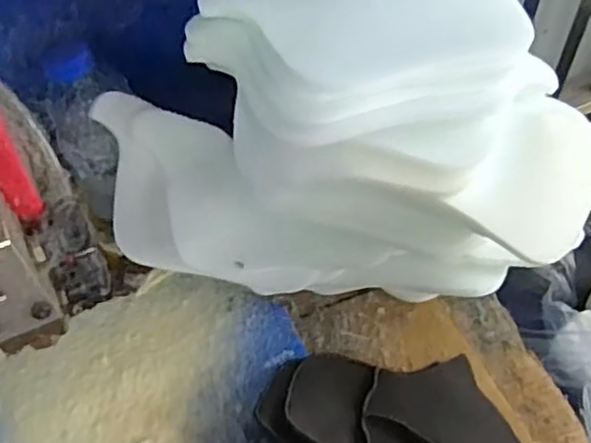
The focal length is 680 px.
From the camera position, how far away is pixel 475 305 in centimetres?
61.9

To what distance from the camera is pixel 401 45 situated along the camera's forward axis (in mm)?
497

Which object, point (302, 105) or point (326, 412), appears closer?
point (302, 105)

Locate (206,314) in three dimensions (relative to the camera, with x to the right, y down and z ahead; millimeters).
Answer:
(-79, 83, 596)

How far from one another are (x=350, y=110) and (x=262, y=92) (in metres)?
0.066

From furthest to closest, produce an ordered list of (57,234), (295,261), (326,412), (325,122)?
(295,261), (326,412), (325,122), (57,234)

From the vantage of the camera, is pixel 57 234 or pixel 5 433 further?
pixel 5 433

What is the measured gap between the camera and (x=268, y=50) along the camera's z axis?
0.490 m

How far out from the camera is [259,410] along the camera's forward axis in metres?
0.504

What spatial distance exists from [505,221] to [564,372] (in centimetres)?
27.9

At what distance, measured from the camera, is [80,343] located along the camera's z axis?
1.899ft

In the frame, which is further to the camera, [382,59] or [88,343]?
[88,343]

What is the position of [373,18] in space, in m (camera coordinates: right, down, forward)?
(0.057, -0.149, 0.513)

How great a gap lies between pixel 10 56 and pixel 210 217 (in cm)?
21.2

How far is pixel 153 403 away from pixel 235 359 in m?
0.077

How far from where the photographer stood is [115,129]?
57.4cm

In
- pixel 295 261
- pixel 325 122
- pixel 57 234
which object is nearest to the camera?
pixel 57 234

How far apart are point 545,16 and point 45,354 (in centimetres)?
77.1

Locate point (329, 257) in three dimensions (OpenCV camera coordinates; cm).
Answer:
(2.8, 3.1, 56.7)

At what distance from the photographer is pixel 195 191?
1.882 feet

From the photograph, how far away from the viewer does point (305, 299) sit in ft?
1.986

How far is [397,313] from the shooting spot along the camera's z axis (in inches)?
23.70

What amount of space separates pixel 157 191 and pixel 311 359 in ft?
0.632
